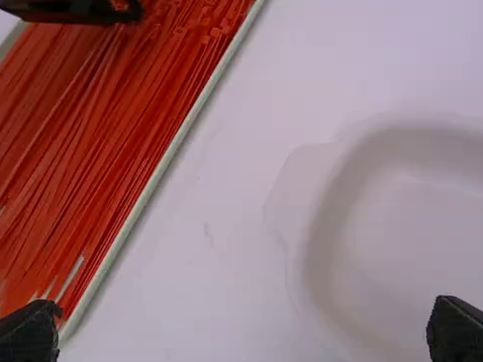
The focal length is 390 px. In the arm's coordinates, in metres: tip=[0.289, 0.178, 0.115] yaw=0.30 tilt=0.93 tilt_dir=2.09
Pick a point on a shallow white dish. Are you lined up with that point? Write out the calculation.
Shallow white dish: pixel (394, 216)
Spot straight below the gripper: (318, 344)
Offset right in the image ≈ 0.053 m
Offset up in the image ≈ 0.072 m
Image right, in the arm's axes = (cos(yaw), sin(yaw)) = (cos(0.30), sin(0.30)) = (0.955, 0.296)
Image up, in the arm's axes = (-sin(yaw), cos(yaw)) = (-0.296, 0.955)
Move = offset right × image right + offset up × image up = 0.053 × (0.955, 0.296) + 0.072 × (-0.296, 0.955) = (0.029, 0.084) m
Goal = tip + move = (0.289, 0.178) + (0.029, 0.084) = (0.318, 0.262) m
Distance to move = √(0.029² + 0.084²) = 0.089 m
Lined up (within 0.02 m)? 0.089 ≥ 0.02, so no
